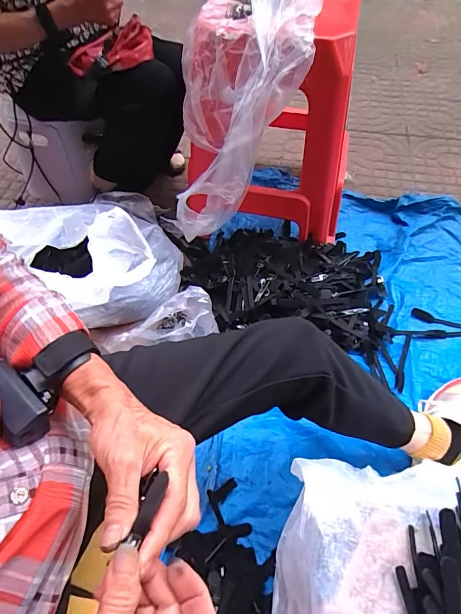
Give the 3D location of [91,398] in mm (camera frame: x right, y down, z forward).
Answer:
(-113, 74, 313)

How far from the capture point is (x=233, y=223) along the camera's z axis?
1080 mm

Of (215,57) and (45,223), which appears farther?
(45,223)

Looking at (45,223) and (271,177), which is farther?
(271,177)

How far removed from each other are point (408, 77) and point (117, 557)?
2.05 metres

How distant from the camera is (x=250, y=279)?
2.844 feet

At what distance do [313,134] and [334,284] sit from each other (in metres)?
0.38

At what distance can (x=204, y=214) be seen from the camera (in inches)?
34.70

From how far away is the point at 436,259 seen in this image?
1.03 meters

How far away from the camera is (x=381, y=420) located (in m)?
0.60

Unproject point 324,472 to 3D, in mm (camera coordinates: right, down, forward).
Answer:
(127, 223, 530)

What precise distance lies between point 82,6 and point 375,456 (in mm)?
1036

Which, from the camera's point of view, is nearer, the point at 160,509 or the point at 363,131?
the point at 160,509

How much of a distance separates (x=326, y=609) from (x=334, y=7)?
107.2 cm

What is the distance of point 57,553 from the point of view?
323mm

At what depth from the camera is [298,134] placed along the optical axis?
1.32m

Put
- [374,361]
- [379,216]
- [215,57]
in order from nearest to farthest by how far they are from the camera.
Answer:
[215,57], [374,361], [379,216]

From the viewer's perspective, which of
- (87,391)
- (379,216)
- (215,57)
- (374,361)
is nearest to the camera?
(87,391)

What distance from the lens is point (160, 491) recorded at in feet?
0.84

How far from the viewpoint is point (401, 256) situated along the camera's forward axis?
995mm

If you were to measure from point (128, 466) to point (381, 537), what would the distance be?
0.34 metres

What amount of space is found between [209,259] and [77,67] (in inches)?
20.06

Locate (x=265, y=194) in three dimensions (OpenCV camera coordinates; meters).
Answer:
(0.084, -0.269, 0.894)
